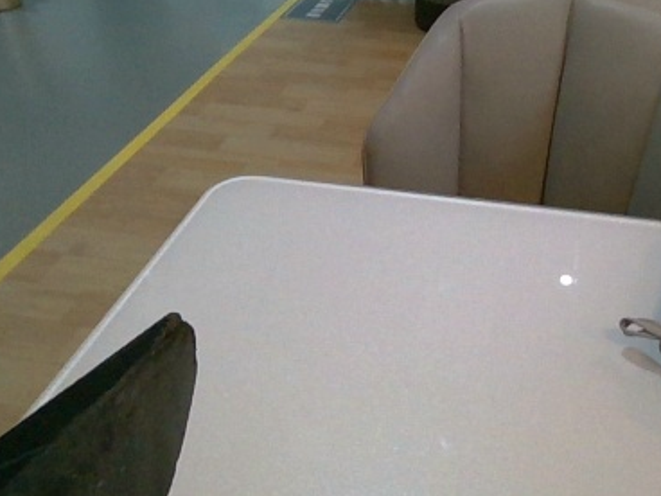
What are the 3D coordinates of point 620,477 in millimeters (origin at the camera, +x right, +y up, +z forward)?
(199, -157, 481)

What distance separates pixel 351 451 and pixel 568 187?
493 millimetres

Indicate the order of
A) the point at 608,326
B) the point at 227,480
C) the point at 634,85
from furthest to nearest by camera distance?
1. the point at 634,85
2. the point at 608,326
3. the point at 227,480

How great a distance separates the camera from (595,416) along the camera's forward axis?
20.74 inches

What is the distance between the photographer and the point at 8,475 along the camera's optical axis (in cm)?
7.4

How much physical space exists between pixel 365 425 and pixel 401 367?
66mm

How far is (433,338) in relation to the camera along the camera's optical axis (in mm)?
612

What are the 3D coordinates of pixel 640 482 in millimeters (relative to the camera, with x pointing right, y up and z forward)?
(210, -160, 476)

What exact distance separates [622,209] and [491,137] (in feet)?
0.602

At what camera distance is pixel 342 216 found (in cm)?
78.5

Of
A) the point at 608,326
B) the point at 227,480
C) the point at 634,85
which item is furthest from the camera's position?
the point at 634,85

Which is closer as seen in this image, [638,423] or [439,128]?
[638,423]

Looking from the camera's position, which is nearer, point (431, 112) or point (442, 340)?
point (442, 340)

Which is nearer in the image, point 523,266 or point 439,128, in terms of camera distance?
point 523,266

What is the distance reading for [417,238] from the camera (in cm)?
74.6

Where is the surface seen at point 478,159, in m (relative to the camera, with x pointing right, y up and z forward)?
(0.185, 0.111, 0.876)

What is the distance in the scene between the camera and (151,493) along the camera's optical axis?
94mm

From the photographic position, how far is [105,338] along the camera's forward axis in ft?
2.095

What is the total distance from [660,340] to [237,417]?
0.336 meters

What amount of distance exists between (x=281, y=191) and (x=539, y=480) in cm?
45.9

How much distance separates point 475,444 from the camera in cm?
51.5

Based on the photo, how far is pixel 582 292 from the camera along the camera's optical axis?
2.128 feet
